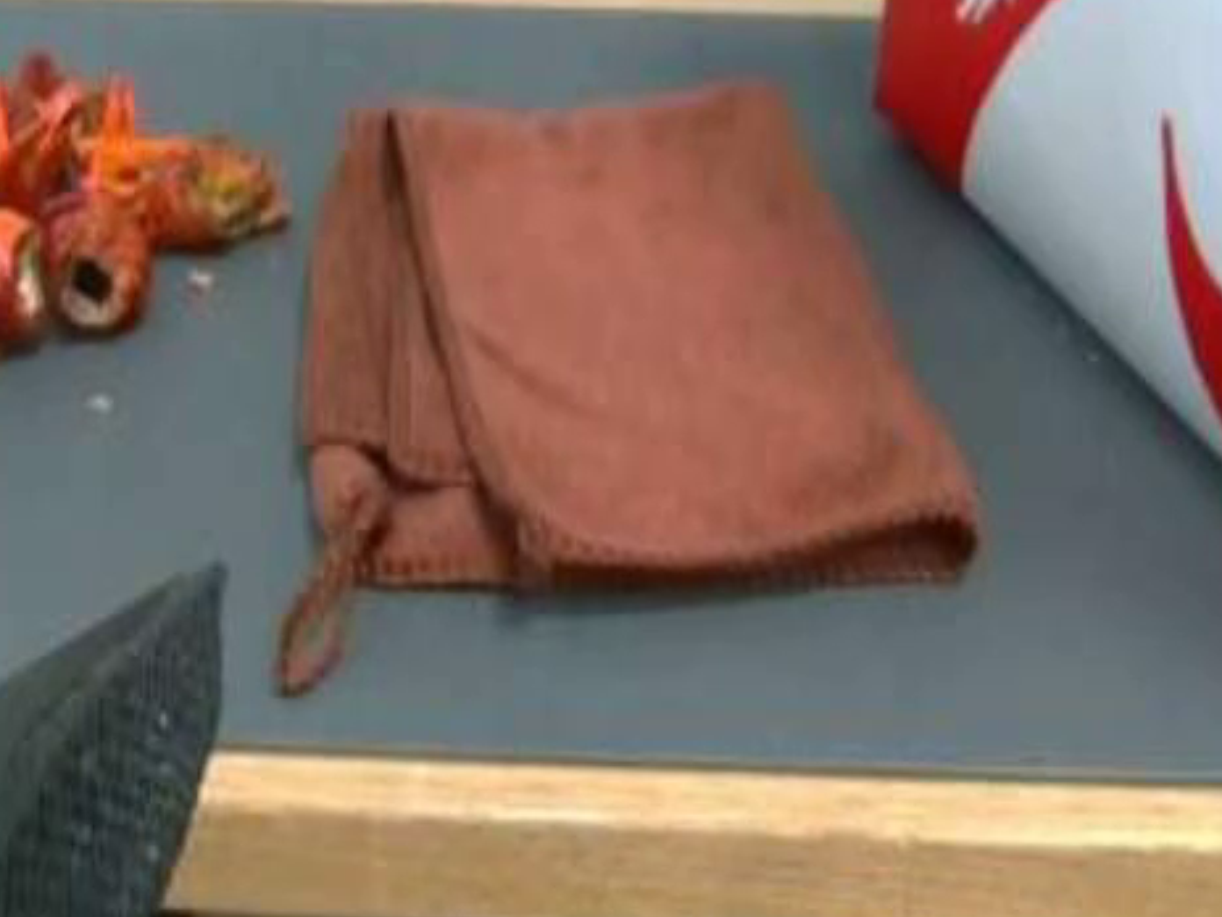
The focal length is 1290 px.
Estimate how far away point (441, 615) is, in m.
0.273
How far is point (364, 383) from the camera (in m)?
0.322
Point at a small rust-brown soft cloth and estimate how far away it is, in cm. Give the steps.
Pixel: (601, 343)
Edge pixels: (300, 407), (879, 306)
Size in pixels = √((879 − 300)² + (407 − 306)²) = 588 px
Physical size ≈ 15.3 cm
Depth = focal length × physical size / size in pixels = 1290 × 15.3 / 588 = 33.6 cm
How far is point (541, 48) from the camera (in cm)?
54.1
